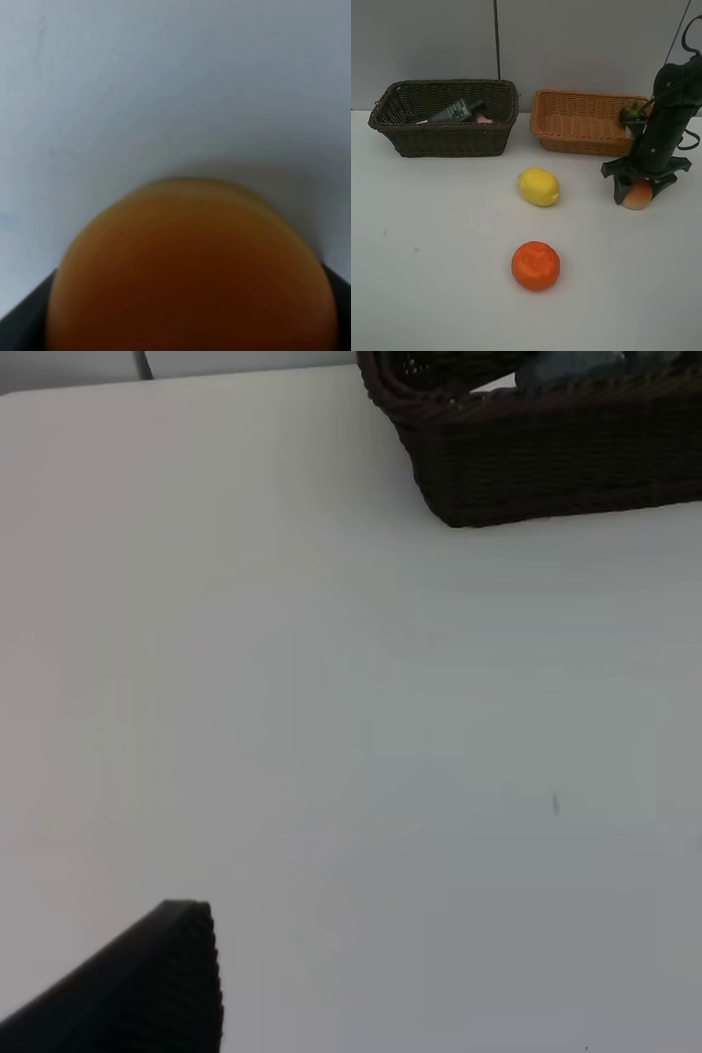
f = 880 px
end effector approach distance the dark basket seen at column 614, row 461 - 37.3 centimetres
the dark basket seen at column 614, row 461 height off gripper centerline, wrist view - 1.2 centimetres up
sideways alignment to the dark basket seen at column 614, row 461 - 7.1 centimetres to the right
